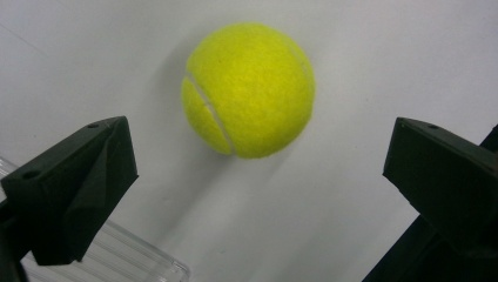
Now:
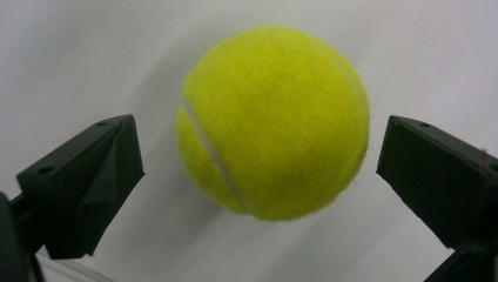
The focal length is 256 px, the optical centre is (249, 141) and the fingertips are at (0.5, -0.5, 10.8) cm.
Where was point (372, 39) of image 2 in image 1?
[328, 35]
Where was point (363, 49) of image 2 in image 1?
[321, 43]
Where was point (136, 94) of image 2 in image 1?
[151, 81]
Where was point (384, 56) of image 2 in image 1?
[338, 49]
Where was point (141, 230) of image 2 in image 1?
[158, 191]
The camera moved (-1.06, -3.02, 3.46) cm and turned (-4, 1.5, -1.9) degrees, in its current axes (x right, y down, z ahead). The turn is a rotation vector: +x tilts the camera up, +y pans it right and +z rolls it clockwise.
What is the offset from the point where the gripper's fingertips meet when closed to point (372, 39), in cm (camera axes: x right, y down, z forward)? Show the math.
Match in image 1: (328, 35)
Lens distortion: small
Corrected for the turn = (328, 35) rotated by (4, -1.5, 1.9) degrees = (327, 17)
Shift in x = 327 − 372 = -45 px
Pixels from centre = 327 − 249 = 78 px
Depth = (focal length × move right − pixels from centre × move ahead) / shift = (256 × (-1.06) − 78 × 3.46) / (-45) = (-271.36 − 269.88) / (-45) = -541.24 / (-45) = 12.0 cm
Right of the camera = (x − centre x) × depth / focal length = (372 − 249) × 12.0 / 256 = 5.8 cm
Down from the camera = (y − centre y) × depth / focal length = (39 − 141) × 12.0 / 256 = -4.8 cm
Offset = (right, down, depth) − fingertips = (5.8, -4.8, 12.0) − (0.5, -0.5, 10.8) = (5.3, -4.3, 1.2) cm
Between the fingers? no
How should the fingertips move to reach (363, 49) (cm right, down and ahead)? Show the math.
Match in image 1: (321, 43)
Lens distortion: small
Corrected for the turn = (321, 43) rotated by (4, -1.5, 1.9) degrees = (319, 25)
Shift in x = 319 − 363 = -44 px
Pixels from centre = 319 − 249 = 70 px
Depth = (focal length × move right − pixels from centre × move ahead) / shift = (256 × (-1.06) − 70 × 3.46) / (-44) = (-271.36 − 242.2) / (-44) = -513.56 / (-44) = 11.7 cm
Right of the camera = (x − centre x) × depth / focal length = (363 − 249) × 11.7 / 256 = 5.2 cm
Down from the camera = (y − centre y) × depth / focal length = (49 − 141) × 11.7 / 256 = -4.2 cm
Offset = (right, down, depth) − fingertips = (5.2, -4.2, 11.7) − (0.5, -0.5, 10.8) = (4.7, -3.7, 0.9) cm
Between the fingers? no
